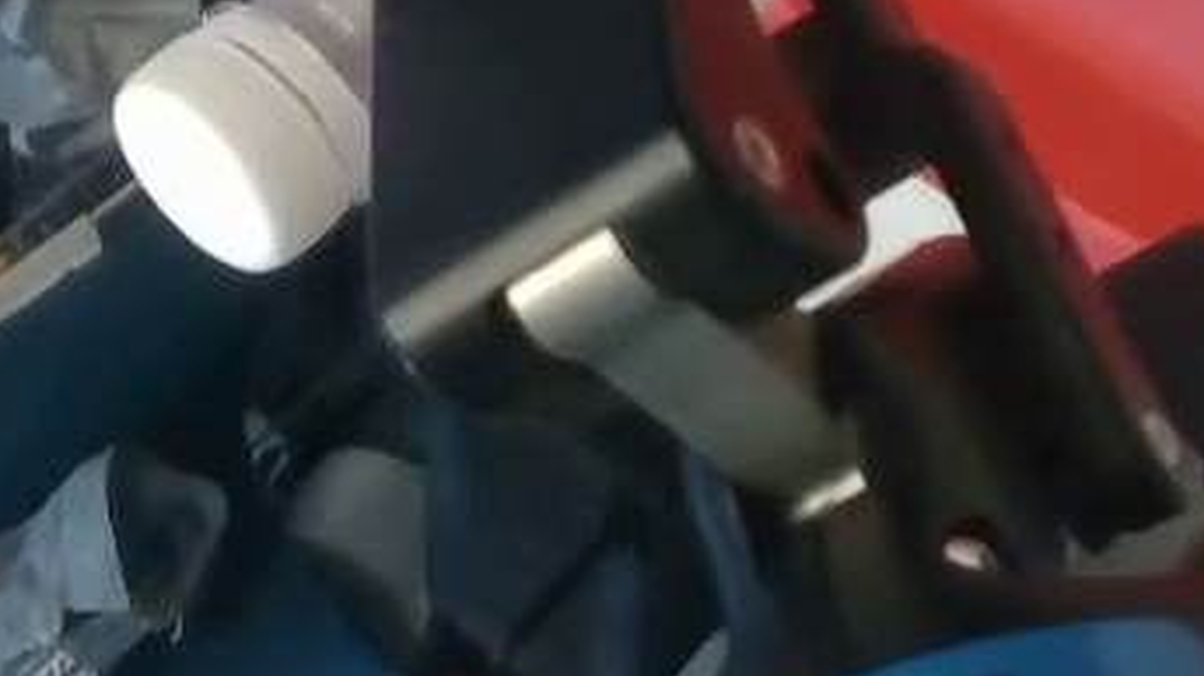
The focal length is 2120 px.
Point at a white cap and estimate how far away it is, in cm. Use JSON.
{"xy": [243, 131], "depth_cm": 27.0}
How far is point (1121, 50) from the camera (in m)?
0.486
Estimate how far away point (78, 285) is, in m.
2.160
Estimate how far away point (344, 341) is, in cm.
287.6
